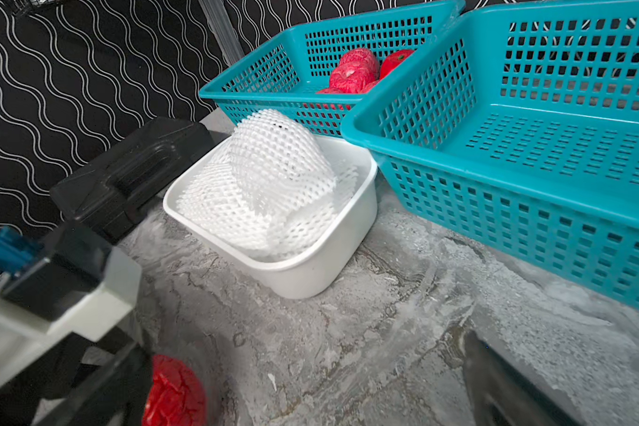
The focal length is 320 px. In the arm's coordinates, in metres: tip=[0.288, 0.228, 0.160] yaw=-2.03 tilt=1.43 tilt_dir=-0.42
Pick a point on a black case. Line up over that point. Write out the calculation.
Black case: at (105, 195)
Spot straight below the gripper: below the image
Gap right in the image ≈ -0.326 m
Gap up in the image ≈ 0.300 m
Image right, in the arm's axes = (cos(yaw), sin(yaw)) = (cos(-2.03), sin(-2.03)) = (-0.443, -0.896)
Image up, in the arm's axes = (-sin(yaw), cos(yaw)) = (0.896, -0.443)
Move = gap right · image right + gap up · image up = -0.326 · (-0.443, -0.896) + 0.300 · (0.896, -0.443) = (0.413, 0.159) m
Goal = tip + move = (0.288, 0.228) + (0.413, 0.159) = (0.701, 0.387) m
Distance to move = √(0.413² + 0.159²) = 0.443 m
Already lined up (within 0.02 m)? 0.443 ≥ 0.02, so no
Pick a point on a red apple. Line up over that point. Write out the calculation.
Red apple: at (353, 74)
Spot straight below the gripper: below the image
Gap right in the image ≈ 0.043 m
Gap up in the image ≈ 0.410 m
Image right, in the arm's axes = (cos(yaw), sin(yaw)) = (cos(-2.03), sin(-2.03)) = (-0.443, -0.896)
Image up, in the arm's axes = (-sin(yaw), cos(yaw)) = (0.896, -0.443)
Move = gap right · image right + gap up · image up = 0.043 · (-0.443, -0.896) + 0.410 · (0.896, -0.443) = (0.348, -0.220) m
Goal = tip + move = (0.288, 0.228) + (0.348, -0.220) = (0.636, 0.008) m
Distance to move = √(0.348² + (-0.220)²) = 0.412 m
Already lined up (within 0.02 m)? 0.412 ≥ 0.02, so no
